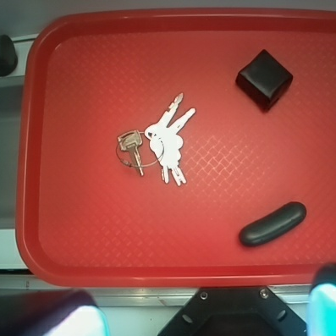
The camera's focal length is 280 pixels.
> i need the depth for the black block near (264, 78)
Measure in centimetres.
29.4 centimetres
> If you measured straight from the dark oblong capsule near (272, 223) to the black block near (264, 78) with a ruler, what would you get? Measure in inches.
6.1 inches
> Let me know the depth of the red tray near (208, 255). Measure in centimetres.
29.8 centimetres
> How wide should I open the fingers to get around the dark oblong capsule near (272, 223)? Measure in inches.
1.0 inches
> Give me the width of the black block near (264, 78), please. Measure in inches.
1.9 inches
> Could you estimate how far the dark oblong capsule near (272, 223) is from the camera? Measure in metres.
0.287 metres
